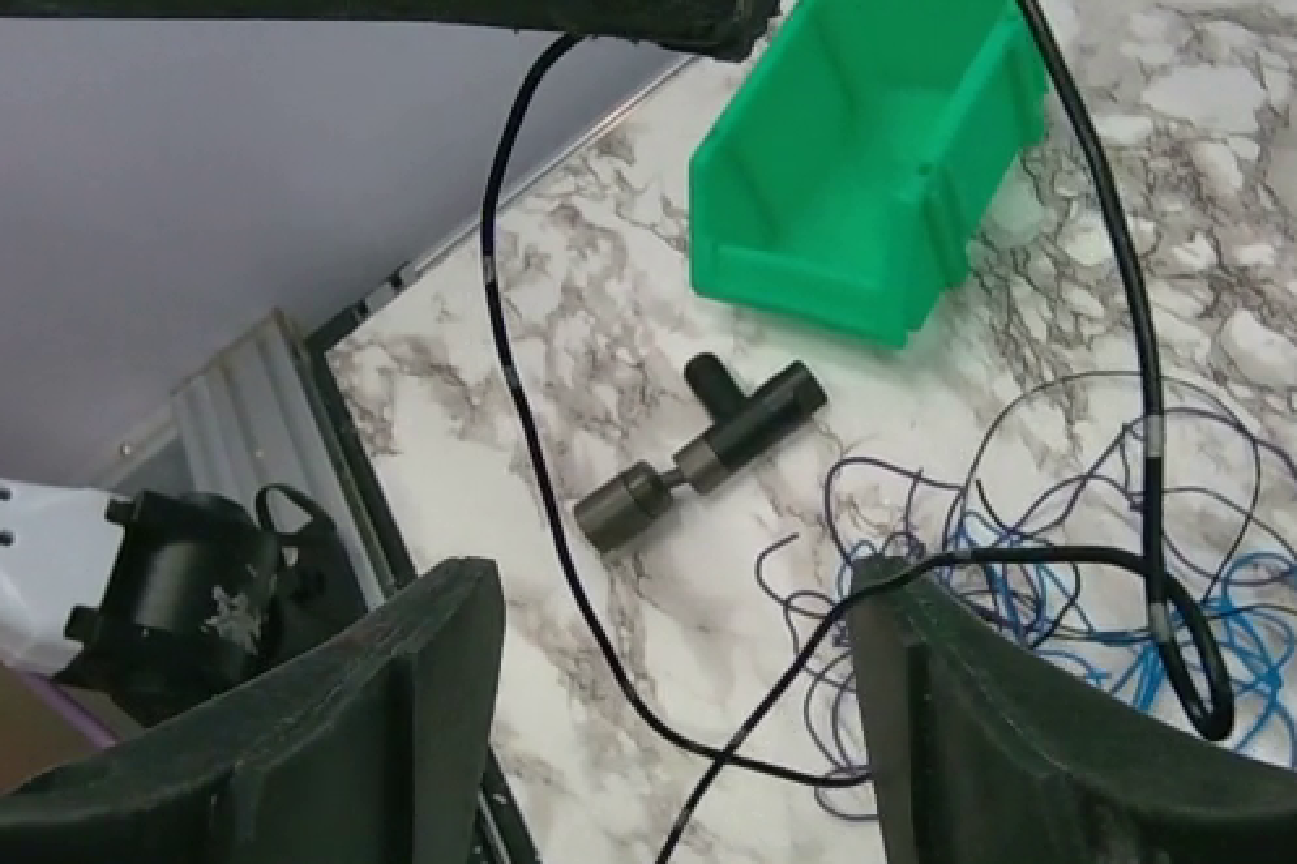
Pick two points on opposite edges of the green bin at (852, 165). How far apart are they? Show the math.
True size ≈ 13.0 cm
Edge pixels: (747, 79), (985, 209)
Size in the image = √((985 - 747)² + (209 - 79)²) = 271 px
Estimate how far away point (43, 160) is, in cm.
56.5
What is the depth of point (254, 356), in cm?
68.1
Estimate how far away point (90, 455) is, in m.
0.697
